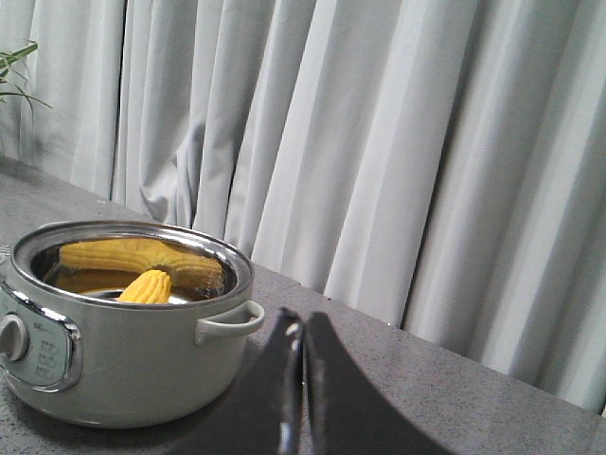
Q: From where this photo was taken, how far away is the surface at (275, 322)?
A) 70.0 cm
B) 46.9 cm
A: A
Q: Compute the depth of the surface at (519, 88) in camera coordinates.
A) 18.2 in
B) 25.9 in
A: B
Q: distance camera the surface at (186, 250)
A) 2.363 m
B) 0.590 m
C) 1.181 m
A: B
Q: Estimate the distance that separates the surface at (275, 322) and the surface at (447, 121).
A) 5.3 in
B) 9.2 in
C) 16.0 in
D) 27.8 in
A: C
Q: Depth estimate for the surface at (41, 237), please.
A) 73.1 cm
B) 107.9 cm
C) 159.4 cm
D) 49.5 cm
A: D
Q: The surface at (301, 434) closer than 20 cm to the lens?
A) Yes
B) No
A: B
